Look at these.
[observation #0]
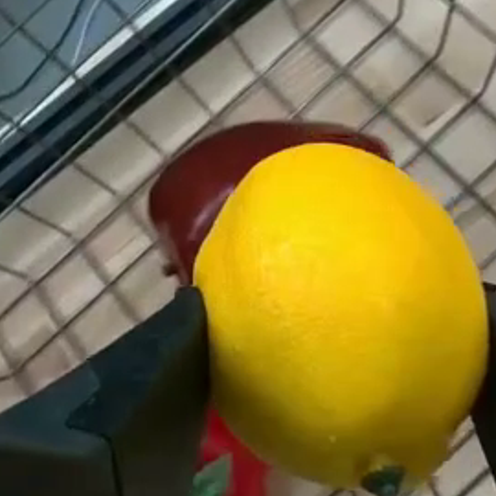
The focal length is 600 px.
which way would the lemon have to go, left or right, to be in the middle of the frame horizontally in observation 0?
Left.
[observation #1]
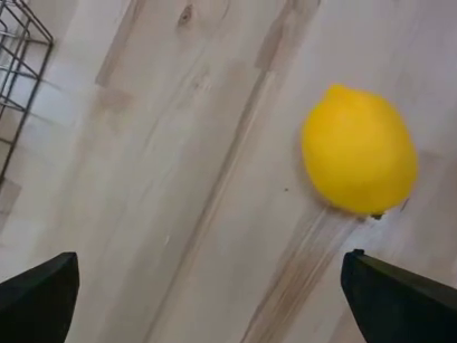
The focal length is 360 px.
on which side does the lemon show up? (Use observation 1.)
Right.
